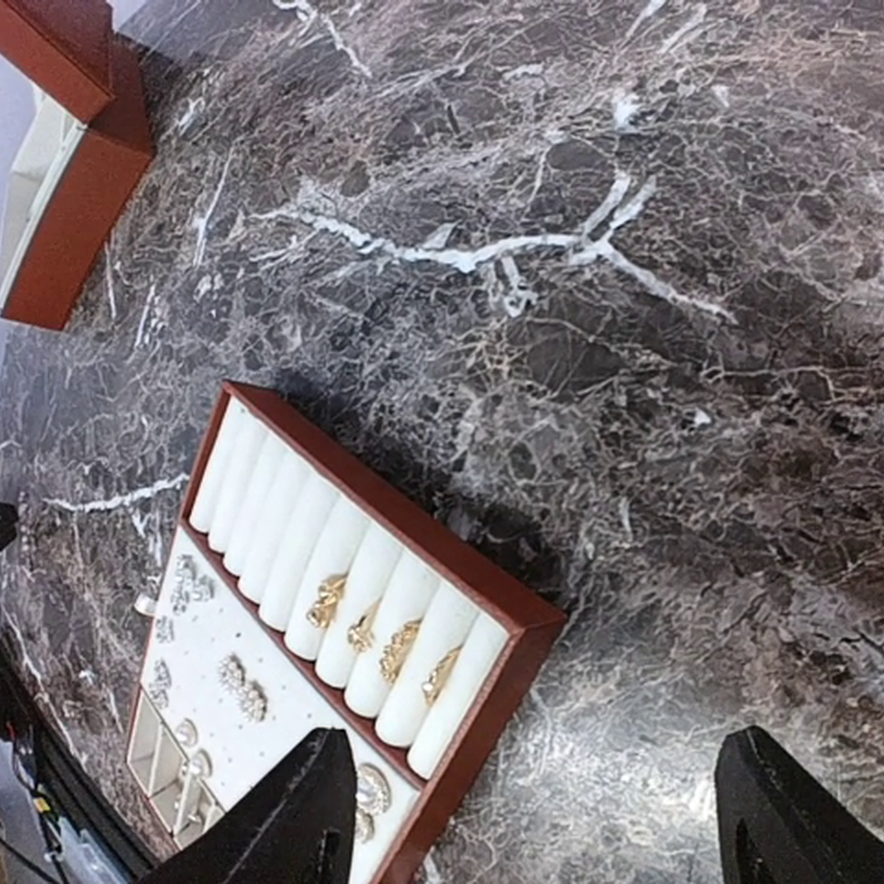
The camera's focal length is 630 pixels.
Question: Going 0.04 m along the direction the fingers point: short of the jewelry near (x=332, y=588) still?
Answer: yes

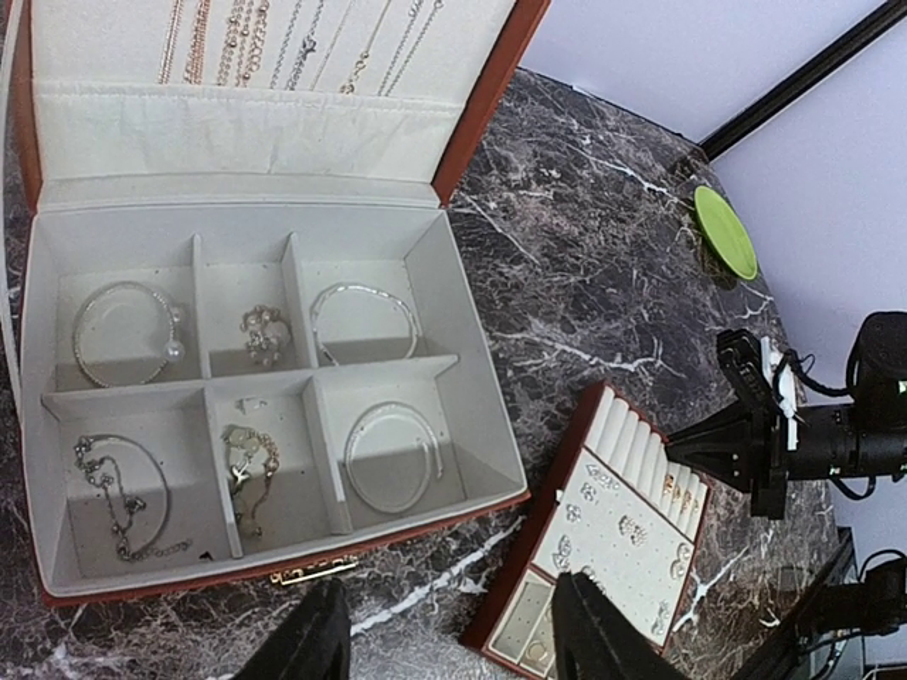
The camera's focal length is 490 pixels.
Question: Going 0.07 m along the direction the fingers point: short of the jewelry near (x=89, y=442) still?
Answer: yes

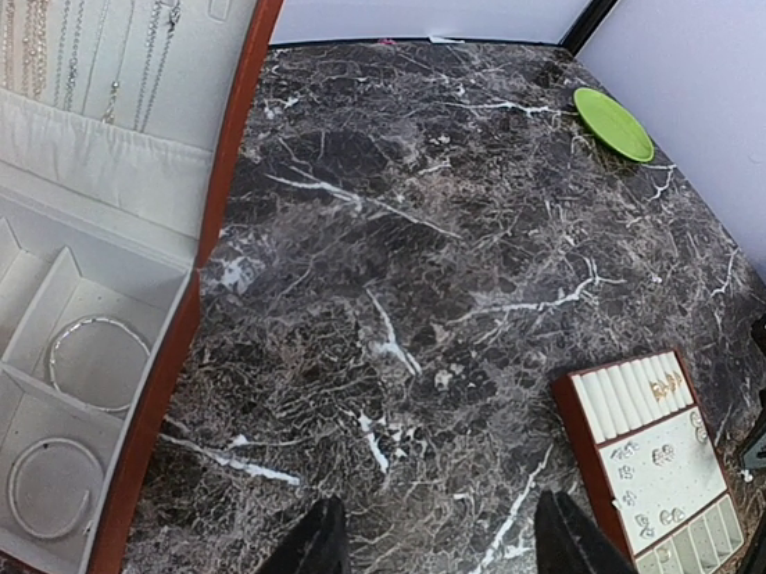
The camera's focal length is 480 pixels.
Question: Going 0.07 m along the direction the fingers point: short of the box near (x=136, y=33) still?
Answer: yes

